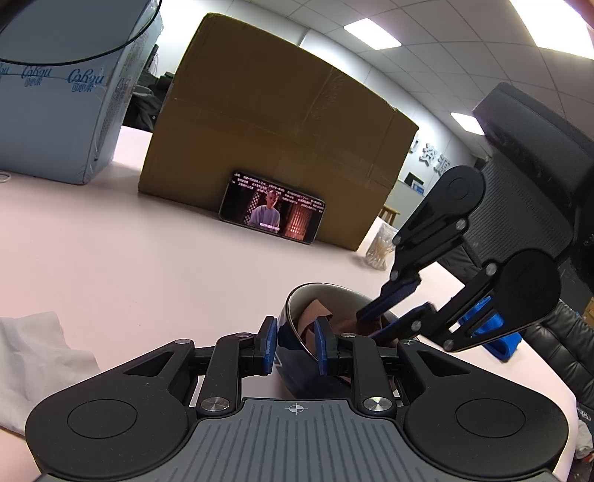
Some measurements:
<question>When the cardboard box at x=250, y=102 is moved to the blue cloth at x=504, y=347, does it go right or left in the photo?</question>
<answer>right</answer>
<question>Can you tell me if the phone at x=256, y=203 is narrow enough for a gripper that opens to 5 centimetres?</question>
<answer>no</answer>
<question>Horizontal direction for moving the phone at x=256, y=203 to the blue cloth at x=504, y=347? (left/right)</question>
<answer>right</answer>
